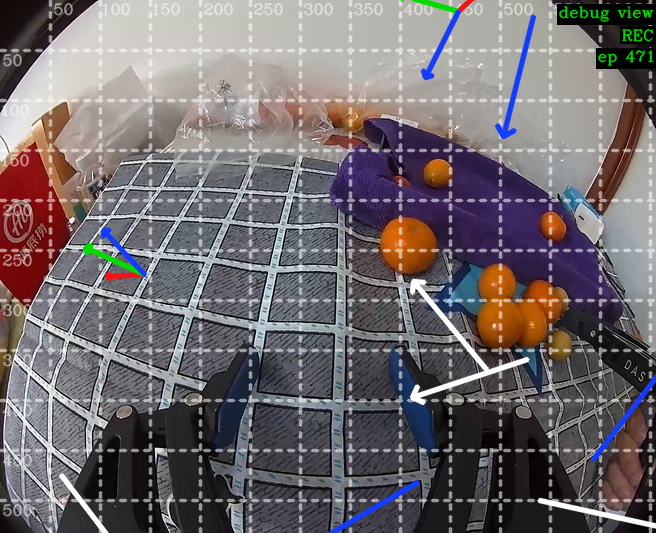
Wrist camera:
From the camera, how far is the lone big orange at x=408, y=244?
149 mm
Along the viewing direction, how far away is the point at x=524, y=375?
124 mm
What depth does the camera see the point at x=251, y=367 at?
101 mm
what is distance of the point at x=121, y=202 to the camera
174 mm
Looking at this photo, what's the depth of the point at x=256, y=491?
77 mm
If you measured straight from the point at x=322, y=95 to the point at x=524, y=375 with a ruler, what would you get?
389 mm
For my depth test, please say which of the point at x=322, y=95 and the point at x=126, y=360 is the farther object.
the point at x=322, y=95
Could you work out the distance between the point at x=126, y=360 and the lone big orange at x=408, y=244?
177 mm
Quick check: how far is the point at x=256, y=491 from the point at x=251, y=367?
57 mm
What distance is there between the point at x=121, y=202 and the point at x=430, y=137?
376 mm
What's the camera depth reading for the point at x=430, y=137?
279 mm
